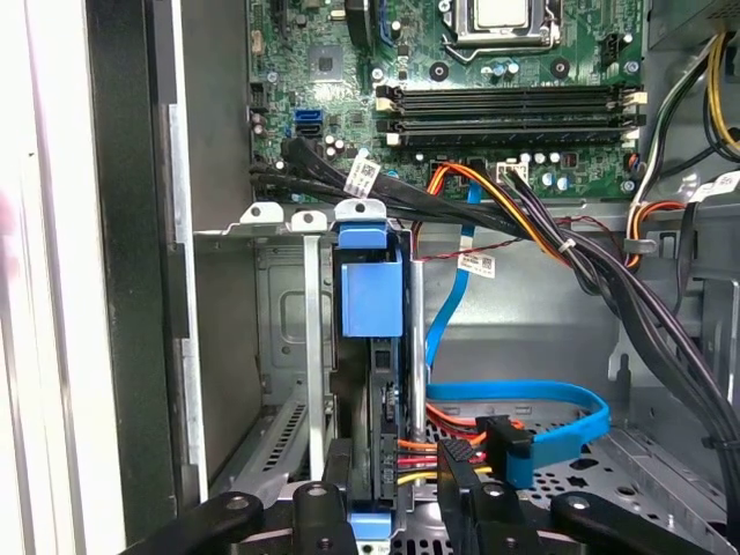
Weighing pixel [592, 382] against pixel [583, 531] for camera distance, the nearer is pixel [583, 531].
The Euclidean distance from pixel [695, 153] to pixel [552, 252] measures 6 inches.
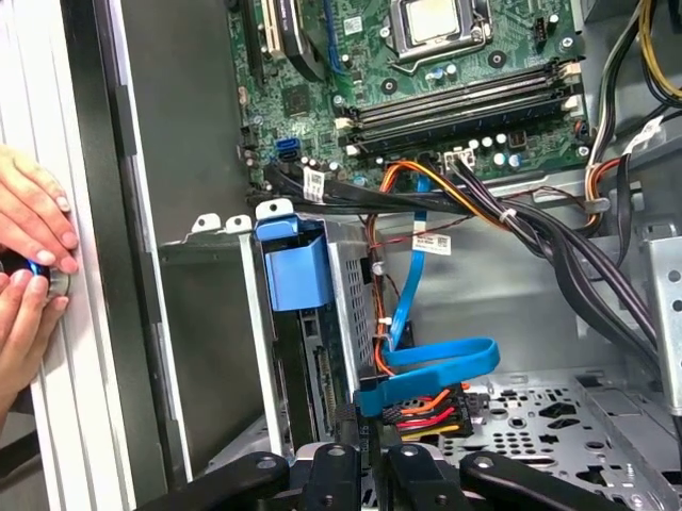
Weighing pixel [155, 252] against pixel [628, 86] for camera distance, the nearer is pixel [155, 252].
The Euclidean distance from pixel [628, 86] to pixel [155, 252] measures 12 inches.
